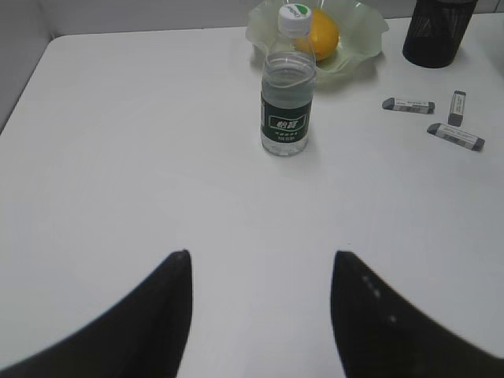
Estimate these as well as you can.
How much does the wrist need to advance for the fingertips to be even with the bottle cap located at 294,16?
About 29.3 cm
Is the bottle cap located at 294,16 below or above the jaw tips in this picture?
Above
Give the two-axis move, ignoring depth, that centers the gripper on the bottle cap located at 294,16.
Right: 3.5 cm and up: 8.3 cm
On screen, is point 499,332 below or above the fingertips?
Below
